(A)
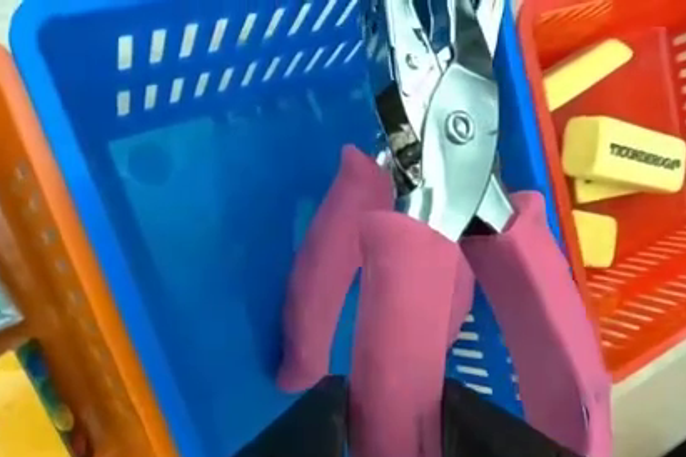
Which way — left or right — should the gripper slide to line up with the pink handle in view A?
right
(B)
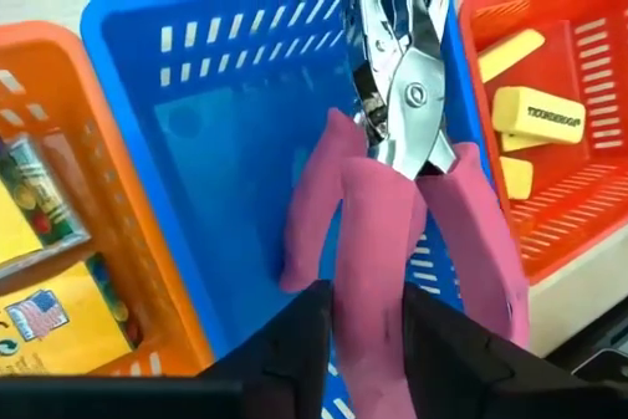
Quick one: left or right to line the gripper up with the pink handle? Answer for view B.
right
